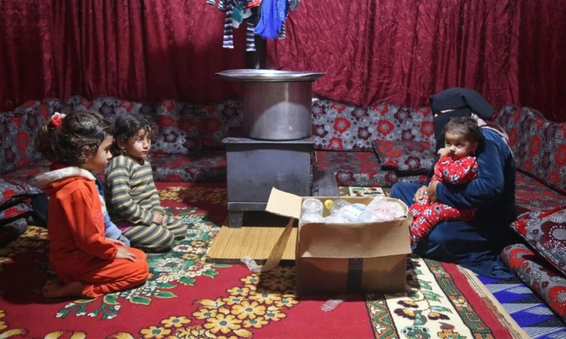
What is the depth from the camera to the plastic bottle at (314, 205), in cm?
228.1
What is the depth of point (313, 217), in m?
2.13
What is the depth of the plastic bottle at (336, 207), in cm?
231.4
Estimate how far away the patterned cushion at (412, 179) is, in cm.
358.8
